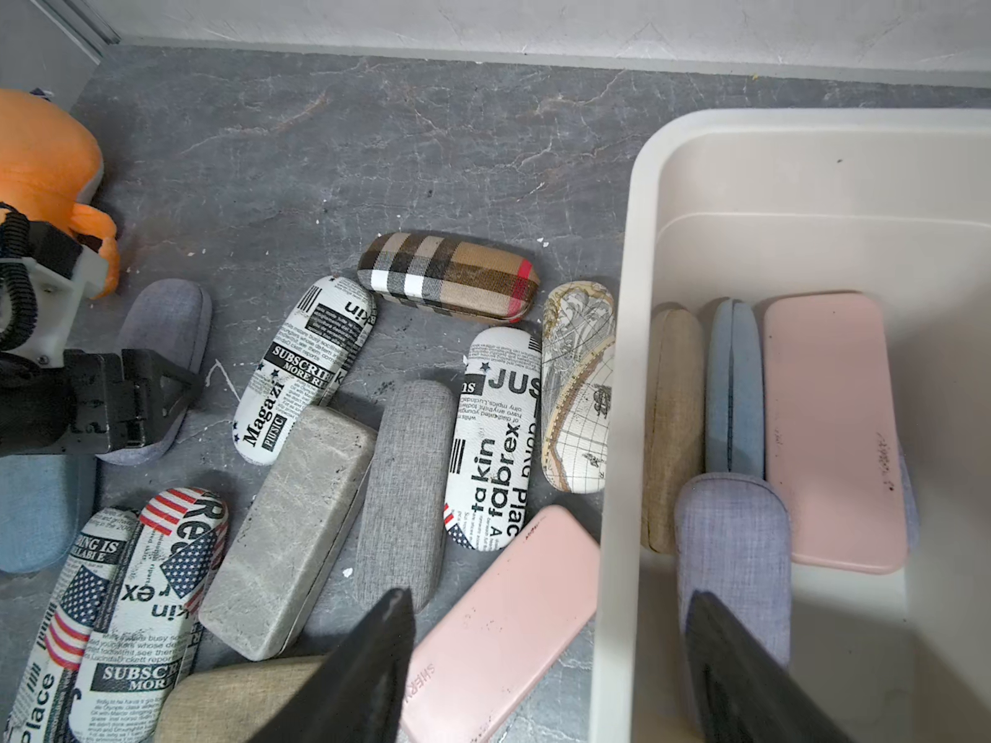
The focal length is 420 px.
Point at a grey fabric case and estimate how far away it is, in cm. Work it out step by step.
Location: (285, 548)
Endpoints: (248, 513), (336, 556)
Apparent span = √((336 - 248)² + (556 - 513)²) = 98 px
Real span ≈ 7.0 cm
Depth = focal length × real span / apparent span = 420 × 7.0 / 98 = 30.0 cm
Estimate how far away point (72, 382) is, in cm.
28.4
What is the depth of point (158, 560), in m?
0.300
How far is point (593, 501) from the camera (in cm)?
31.5
